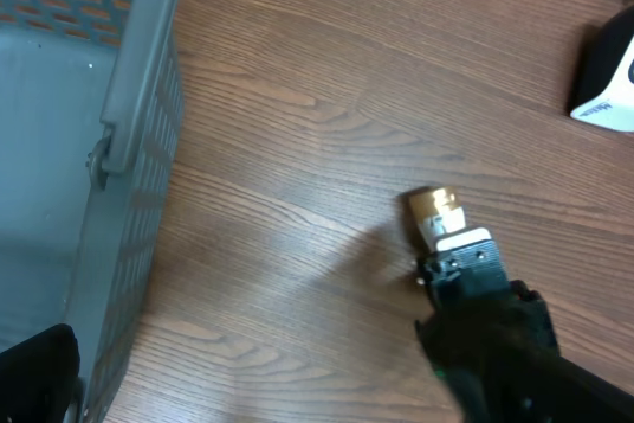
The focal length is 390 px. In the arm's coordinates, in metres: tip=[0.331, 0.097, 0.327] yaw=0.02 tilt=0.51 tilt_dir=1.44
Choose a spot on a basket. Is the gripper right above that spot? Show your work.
Basket: at (39, 91)
Going straight down, the gripper lands at: (247, 254)
Error right in the picture ≈ -0.224 m
Error up in the picture ≈ 0.172 m
Picture right, in the arm's axes = (cos(yaw), sin(yaw)) = (cos(0.02), sin(0.02)) = (1.000, 0.020)
Picture up, in the arm's axes = (-sin(yaw), cos(yaw)) = (-0.020, 1.000)
Move = error right · picture right + error up · picture up = -0.224 · (1.000, 0.020) + 0.172 · (-0.020, 1.000) = (-0.227, 0.168) m
New position = tip + move = (0.331, 0.097) + (-0.227, 0.168) = (0.104, 0.265) m
Distance to move = √((-0.227)² + 0.168²) = 0.282 m
Lined up (within 0.02 m)? 0.282 ≥ 0.02, so no
